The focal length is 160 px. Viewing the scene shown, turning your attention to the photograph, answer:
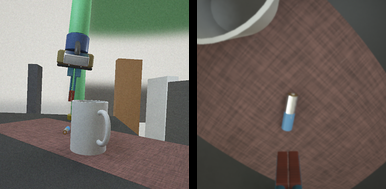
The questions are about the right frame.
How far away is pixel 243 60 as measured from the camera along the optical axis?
18.7 cm

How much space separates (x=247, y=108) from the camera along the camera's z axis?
0.692ft

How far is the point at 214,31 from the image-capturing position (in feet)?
0.42

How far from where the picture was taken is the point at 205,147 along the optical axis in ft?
0.75

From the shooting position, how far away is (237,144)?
23.1 cm

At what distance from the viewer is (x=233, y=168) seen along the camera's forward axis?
0.25 m

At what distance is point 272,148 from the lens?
0.24 metres

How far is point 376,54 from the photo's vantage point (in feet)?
0.66

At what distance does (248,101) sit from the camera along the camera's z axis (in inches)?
8.15
